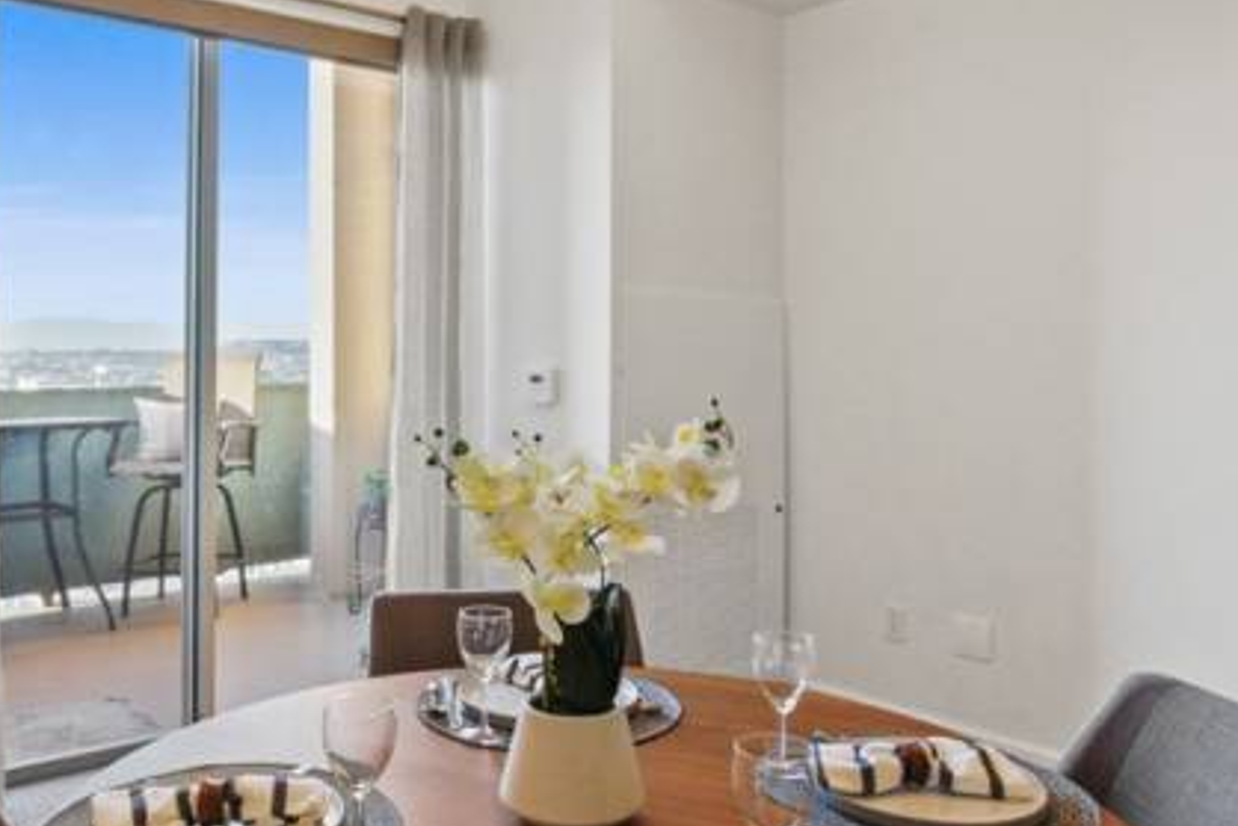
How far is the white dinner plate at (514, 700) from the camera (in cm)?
163.7
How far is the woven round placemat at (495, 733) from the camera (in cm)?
157.6
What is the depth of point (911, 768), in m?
1.28
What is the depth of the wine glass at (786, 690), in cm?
130.8
